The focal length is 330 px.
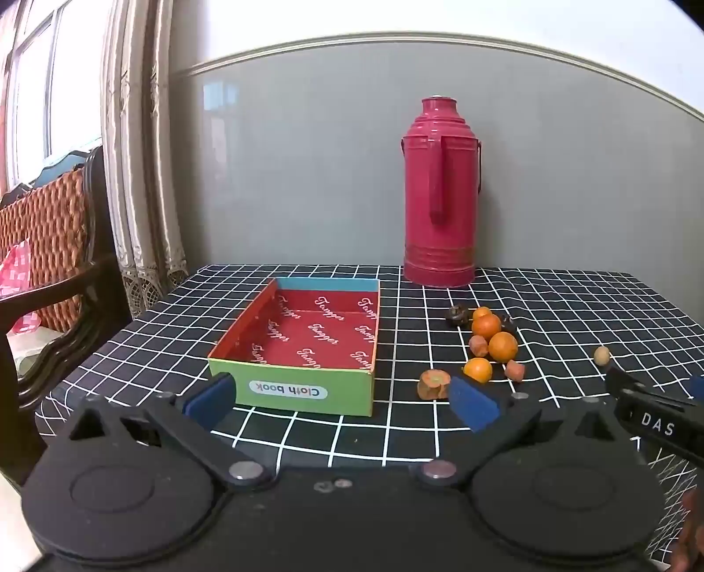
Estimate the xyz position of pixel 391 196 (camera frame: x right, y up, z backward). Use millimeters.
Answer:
(103, 227, -699)

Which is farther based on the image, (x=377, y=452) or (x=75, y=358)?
(x=75, y=358)

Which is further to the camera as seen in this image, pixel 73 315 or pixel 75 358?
pixel 73 315

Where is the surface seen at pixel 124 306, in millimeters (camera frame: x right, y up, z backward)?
(-620, -23, -772)

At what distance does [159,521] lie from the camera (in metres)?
0.040

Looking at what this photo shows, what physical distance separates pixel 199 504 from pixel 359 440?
0.254 m

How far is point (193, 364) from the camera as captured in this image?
0.392 meters

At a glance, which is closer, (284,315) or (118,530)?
(118,530)

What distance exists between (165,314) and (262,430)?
0.360 meters

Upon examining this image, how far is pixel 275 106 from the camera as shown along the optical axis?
65.8 cm

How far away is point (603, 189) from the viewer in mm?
589

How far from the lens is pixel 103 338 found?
71.1 centimetres

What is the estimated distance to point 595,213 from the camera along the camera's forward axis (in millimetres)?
617

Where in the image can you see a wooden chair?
[56,246]

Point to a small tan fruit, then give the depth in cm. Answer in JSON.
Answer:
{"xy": [601, 354], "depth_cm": 33.0}

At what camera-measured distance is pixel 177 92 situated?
2.183 ft

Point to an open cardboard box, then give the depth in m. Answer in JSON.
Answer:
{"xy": [303, 347], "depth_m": 0.428}

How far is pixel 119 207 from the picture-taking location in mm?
635

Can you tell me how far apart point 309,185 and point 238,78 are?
0.341 metres

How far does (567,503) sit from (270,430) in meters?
0.289

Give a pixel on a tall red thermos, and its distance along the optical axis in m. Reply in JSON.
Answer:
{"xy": [439, 194], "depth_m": 0.510}
